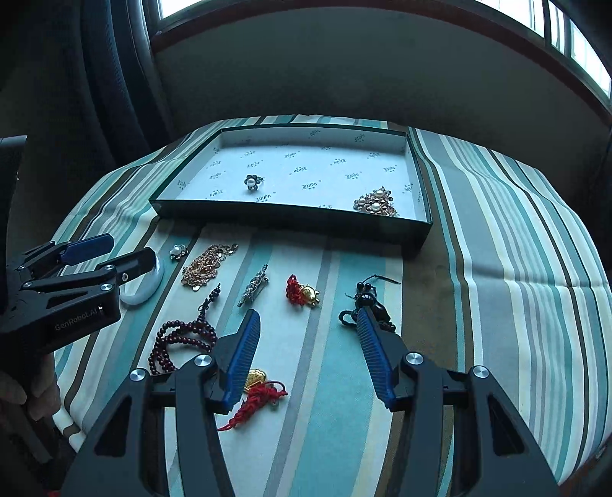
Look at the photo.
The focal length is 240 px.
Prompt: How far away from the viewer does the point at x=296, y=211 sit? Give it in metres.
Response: Roughly 0.215 m

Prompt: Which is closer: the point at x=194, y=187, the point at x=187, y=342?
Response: The point at x=187, y=342

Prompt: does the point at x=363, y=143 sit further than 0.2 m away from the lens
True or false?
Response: True

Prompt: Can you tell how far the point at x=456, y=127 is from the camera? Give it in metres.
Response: Roughly 0.581 m

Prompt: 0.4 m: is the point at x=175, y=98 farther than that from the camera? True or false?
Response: True

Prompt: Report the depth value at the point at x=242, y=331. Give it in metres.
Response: Roughly 0.097 m

